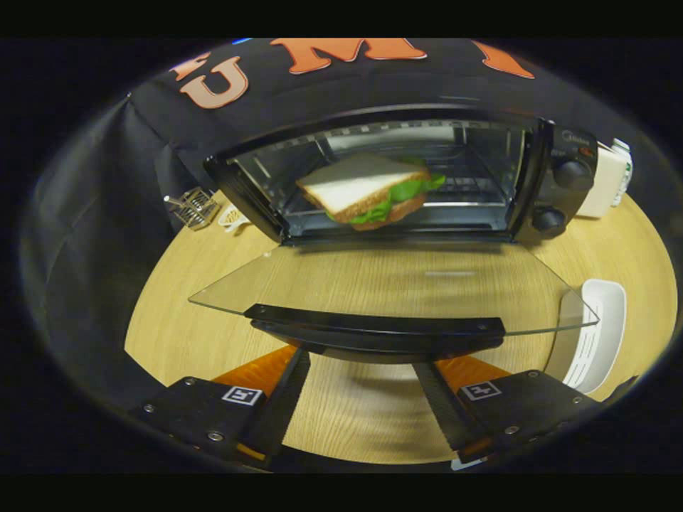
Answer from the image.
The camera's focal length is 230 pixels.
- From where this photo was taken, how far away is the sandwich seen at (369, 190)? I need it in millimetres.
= 229
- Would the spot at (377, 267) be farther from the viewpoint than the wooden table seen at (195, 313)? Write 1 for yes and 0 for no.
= 0
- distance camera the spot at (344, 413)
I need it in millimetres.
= 182
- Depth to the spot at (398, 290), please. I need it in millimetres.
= 255
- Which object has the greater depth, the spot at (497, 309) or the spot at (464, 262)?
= spot at (464, 262)
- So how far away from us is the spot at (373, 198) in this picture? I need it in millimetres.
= 225
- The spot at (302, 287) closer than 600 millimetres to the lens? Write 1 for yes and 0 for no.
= 1
